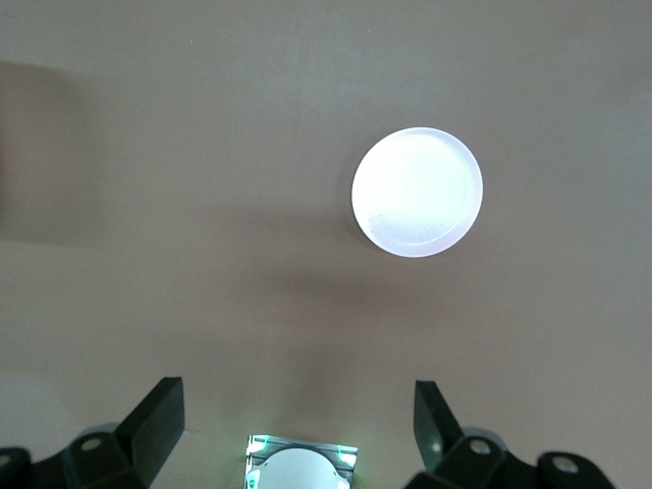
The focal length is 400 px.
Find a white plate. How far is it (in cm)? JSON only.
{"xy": [418, 182], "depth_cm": 57.3}
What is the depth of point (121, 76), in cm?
54.8
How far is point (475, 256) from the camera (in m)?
0.603
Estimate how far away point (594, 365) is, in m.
0.645
